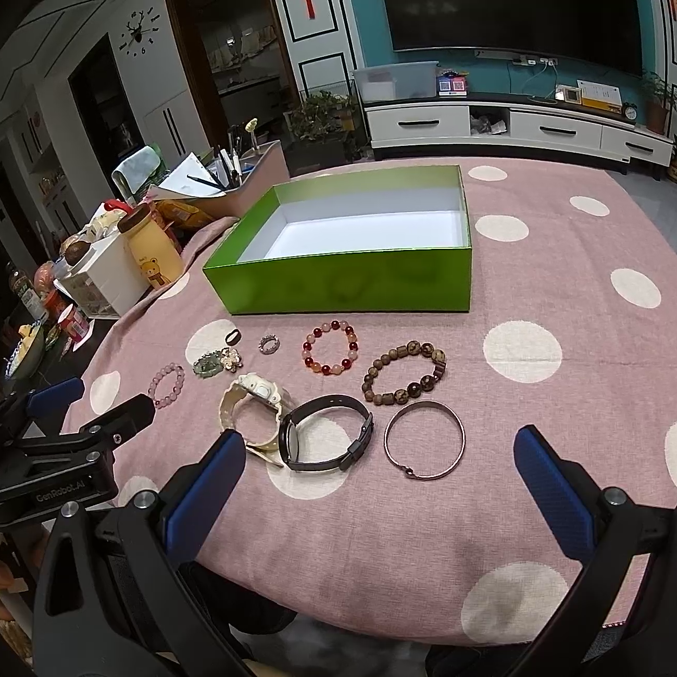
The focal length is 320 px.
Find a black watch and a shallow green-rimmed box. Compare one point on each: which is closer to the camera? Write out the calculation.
Black watch: at (288, 442), depth: about 21.4 cm
Shallow green-rimmed box: at (366, 238), depth: about 40.9 cm
Compare the depths: 21.4 < 40.9
Closer to the camera: black watch
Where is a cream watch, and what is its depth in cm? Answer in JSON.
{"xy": [251, 384], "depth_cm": 23.4}
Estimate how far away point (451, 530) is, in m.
0.18
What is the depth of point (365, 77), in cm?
138.6
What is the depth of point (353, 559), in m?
0.18
